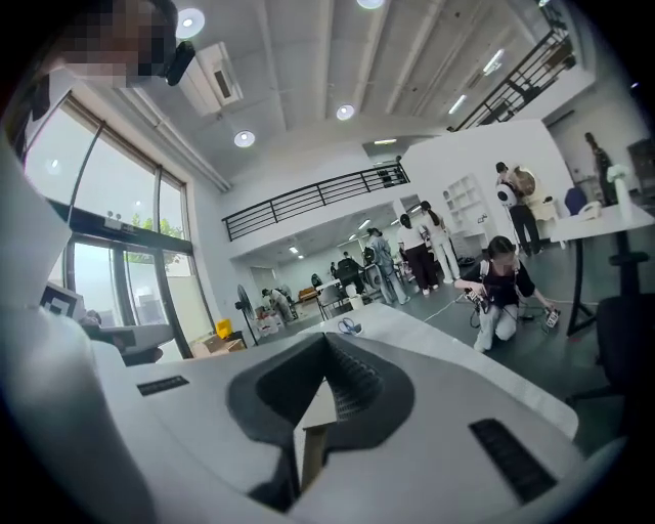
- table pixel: (429,343)
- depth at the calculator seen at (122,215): Can't see any calculator
